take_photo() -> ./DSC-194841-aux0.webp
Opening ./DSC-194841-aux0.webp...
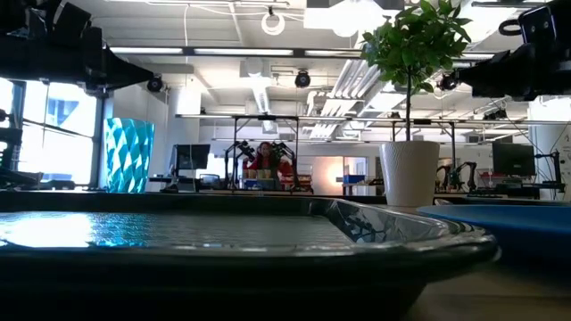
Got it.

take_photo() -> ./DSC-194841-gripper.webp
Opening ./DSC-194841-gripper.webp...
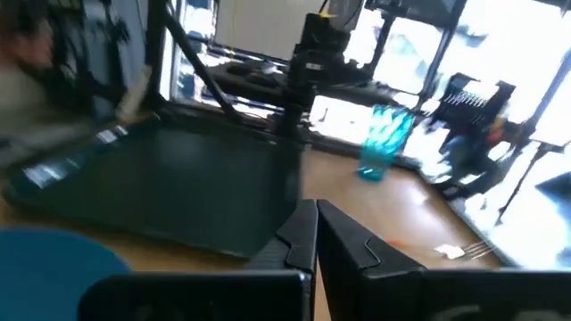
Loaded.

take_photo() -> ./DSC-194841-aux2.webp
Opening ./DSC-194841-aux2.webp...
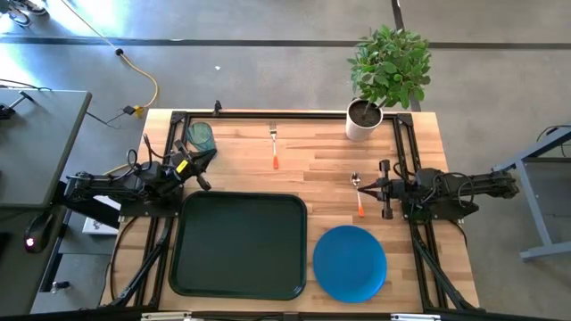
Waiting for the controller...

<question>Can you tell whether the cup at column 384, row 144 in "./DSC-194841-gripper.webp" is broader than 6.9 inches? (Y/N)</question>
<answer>N</answer>
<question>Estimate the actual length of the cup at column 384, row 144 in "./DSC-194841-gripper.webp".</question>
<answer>6.7 inches</answer>
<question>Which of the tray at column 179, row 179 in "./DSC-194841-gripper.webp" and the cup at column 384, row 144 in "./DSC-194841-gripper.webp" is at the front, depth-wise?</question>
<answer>the tray</answer>
